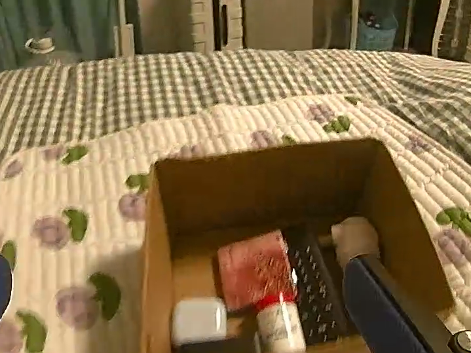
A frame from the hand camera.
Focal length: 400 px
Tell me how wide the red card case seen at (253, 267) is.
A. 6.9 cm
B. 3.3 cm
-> A. 6.9 cm
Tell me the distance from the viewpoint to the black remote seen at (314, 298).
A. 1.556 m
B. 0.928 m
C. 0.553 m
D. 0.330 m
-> D. 0.330 m
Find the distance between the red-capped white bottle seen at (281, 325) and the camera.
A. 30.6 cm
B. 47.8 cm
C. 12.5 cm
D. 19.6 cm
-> A. 30.6 cm
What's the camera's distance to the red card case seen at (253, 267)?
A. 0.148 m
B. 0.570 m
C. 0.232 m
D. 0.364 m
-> D. 0.364 m
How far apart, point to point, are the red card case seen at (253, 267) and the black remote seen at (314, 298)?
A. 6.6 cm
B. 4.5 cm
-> A. 6.6 cm
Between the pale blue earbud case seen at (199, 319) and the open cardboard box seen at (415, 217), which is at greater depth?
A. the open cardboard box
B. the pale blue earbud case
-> B. the pale blue earbud case
